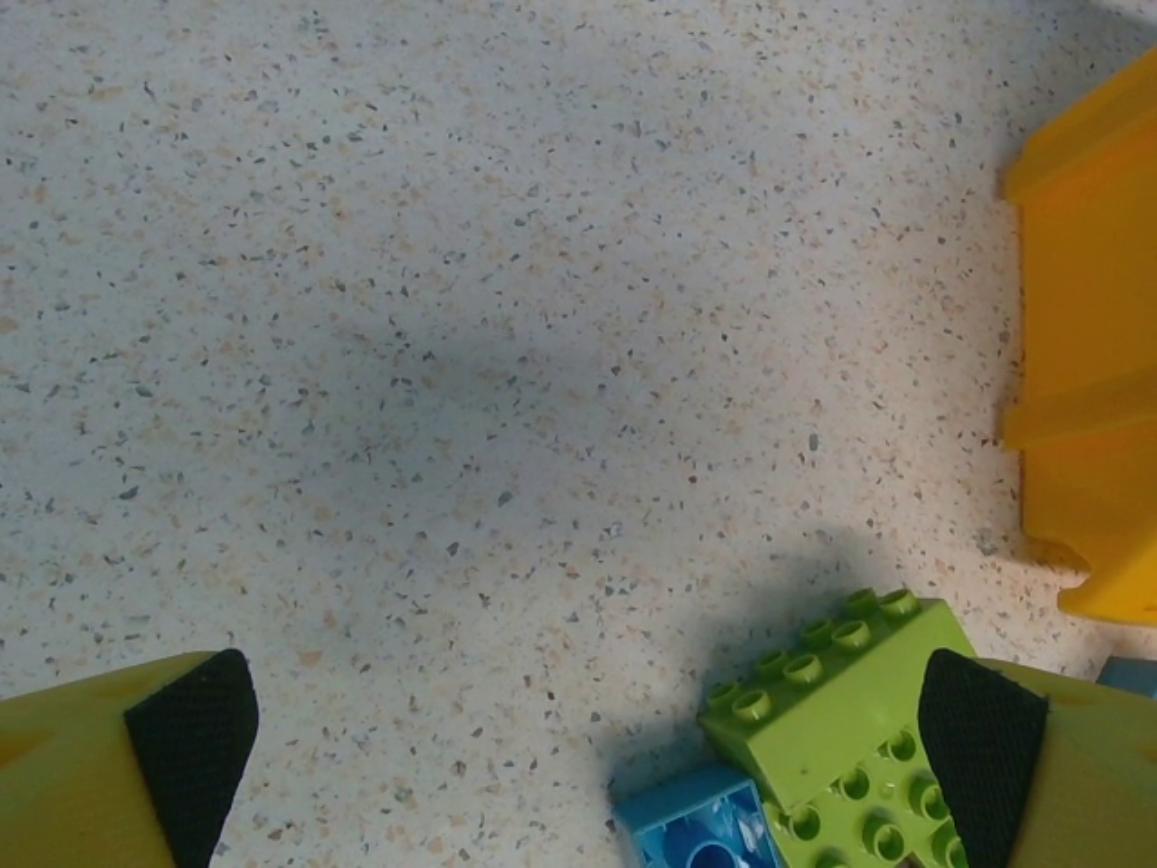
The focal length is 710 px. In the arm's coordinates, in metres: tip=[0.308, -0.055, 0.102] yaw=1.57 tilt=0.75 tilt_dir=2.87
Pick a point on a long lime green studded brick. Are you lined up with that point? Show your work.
Long lime green studded brick: at (818, 724)
Spot straight below the gripper: (501, 652)
Error right in the image ≈ 0.069 m
Error up in the image ≈ -0.015 m
Image right, in the arm's axes = (cos(yaw), sin(yaw)) = (cos(1.57), sin(1.57)) = (0.001, 1.000)
Image up, in the arm's axes = (-sin(yaw), cos(yaw)) = (-1.000, 0.001)
Move = error right × image right + error up × image up = 0.069 × (0.001, 1.000) + (-0.015) × (-1.000, 0.001) = (0.015, 0.069) m
Target = tip + move = (0.308, -0.055) + (0.015, 0.069) = (0.323, 0.014) m
Length of the move = √(0.015² + 0.069²) = 0.071 m
Lined up (within 0.02 m)? 0.071 ≥ 0.02, so no
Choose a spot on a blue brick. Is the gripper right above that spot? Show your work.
Blue brick: at (700, 821)
Spot straight below the gripper: (501, 652)
Error right in the image ≈ 0.047 m
Error up in the image ≈ -0.039 m
Image right, in the arm's axes = (cos(yaw), sin(yaw)) = (cos(1.57), sin(1.57)) = (0.001, 1.000)
Image up, in the arm's axes = (-sin(yaw), cos(yaw)) = (-1.000, 0.001)
Move = error right × image right + error up × image up = 0.047 × (0.001, 1.000) + (-0.039) × (-1.000, 0.001) = (0.039, 0.047) m
Target = tip + move = (0.308, -0.055) + (0.039, 0.047) = (0.347, -0.008) m
Length of the move = √(0.039² + 0.047²) = 0.061 m
Lined up (within 0.02 m)? 0.061 ≥ 0.02, so no
